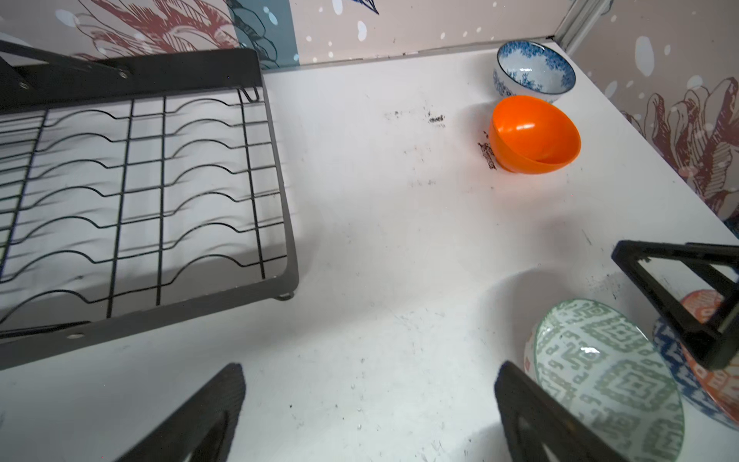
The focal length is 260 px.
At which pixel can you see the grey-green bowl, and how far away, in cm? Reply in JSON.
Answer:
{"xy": [608, 383], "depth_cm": 23.9}

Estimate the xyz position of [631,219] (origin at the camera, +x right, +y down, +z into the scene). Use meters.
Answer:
(0.356, -0.007, 0.351)

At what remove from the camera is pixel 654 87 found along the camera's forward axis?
18.02 inches

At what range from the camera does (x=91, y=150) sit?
0.959 feet

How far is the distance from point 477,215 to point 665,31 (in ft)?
1.538

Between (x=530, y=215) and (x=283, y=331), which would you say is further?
(x=530, y=215)

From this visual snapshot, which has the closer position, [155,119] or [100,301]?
[100,301]

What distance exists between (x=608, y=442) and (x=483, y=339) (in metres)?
0.118

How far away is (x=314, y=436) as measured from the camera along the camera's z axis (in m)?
0.219

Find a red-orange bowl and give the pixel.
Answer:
[716,383]

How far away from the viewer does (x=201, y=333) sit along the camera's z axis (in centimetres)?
24.4

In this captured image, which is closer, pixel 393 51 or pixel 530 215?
pixel 530 215

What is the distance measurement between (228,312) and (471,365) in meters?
0.244

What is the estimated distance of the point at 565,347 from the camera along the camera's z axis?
0.251 m

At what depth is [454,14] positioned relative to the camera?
474mm

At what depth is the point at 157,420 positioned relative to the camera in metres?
0.214

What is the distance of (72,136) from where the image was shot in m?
0.294

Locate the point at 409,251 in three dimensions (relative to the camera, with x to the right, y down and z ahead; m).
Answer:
(0.048, 0.028, 0.300)

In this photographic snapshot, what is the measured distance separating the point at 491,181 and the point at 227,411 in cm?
36.5
